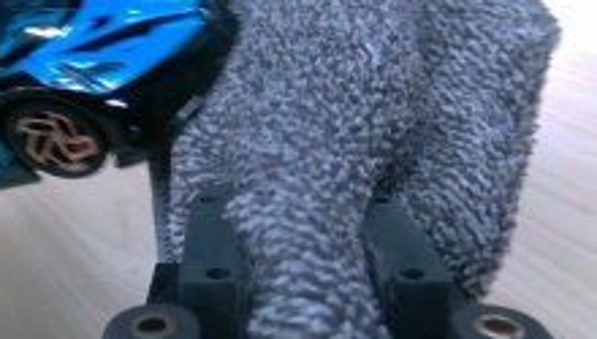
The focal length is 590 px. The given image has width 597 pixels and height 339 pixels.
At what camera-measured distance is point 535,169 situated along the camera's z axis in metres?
0.239

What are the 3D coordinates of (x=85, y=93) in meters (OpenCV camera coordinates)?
(-0.041, -0.015, 0.110)

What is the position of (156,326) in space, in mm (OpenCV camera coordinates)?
(-17, 19, 69)

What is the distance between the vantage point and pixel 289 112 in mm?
97

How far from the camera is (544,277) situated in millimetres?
204

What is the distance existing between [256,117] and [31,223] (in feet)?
0.630

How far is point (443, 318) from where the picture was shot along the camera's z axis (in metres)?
0.076

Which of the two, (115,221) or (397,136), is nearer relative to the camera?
(397,136)

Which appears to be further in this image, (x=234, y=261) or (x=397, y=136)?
(x=397, y=136)

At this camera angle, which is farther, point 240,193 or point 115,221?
point 115,221

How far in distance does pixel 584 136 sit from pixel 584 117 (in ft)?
0.038

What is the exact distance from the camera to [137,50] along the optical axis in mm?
120

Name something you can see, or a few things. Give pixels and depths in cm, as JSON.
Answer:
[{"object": "cloth", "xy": [356, 145], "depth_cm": 9.4}, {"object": "car", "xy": [50, 42], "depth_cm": 12.4}]

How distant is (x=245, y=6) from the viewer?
0.124 metres

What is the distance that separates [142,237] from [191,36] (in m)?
0.148

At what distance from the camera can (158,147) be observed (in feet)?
0.357

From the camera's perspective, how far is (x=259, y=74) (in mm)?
104

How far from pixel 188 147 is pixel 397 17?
0.153 feet
